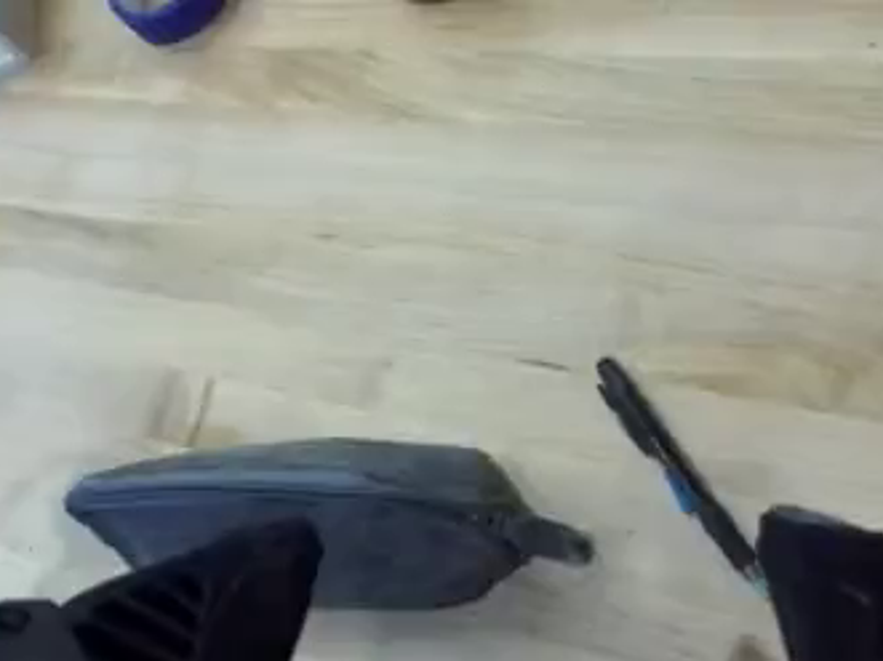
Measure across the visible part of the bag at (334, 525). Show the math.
Real size ≈ 24.3 cm
Endpoints: (84, 525), (558, 525)
Size in pixels = 558 − 84 = 474 px
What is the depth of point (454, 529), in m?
0.450
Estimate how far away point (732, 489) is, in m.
0.456
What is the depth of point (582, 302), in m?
0.512
